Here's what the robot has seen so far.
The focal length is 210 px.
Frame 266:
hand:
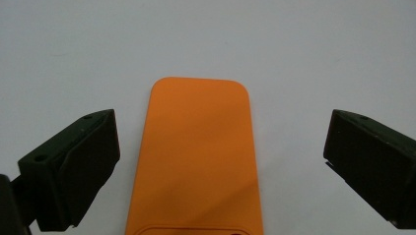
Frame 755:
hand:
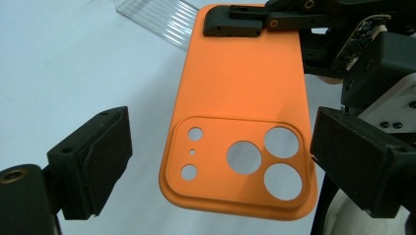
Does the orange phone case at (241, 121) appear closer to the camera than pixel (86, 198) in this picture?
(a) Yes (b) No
b
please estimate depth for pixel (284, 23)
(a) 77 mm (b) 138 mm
b
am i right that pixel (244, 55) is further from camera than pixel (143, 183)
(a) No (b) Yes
a
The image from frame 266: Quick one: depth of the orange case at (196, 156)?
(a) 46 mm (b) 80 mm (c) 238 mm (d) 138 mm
d
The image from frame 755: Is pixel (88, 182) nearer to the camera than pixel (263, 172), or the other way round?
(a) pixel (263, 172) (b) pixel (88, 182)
b
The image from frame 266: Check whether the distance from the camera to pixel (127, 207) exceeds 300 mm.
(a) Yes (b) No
b
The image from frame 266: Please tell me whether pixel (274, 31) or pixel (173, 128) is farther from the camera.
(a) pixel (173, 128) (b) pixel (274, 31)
b
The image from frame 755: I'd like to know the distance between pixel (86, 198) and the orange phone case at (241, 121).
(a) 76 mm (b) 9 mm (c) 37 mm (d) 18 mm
a
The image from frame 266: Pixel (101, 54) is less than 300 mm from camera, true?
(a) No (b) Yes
b
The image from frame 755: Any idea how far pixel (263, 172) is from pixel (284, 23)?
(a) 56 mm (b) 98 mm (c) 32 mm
b
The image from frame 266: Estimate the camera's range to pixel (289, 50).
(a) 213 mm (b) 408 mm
a
